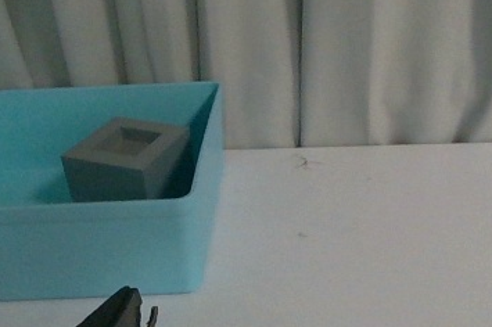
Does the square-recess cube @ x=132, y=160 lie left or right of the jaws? left
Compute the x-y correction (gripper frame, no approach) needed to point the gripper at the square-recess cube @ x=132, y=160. left: 15.9 cm; down: 17.5 cm
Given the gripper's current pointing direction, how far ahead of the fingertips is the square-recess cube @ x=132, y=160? roughly 36.0 cm
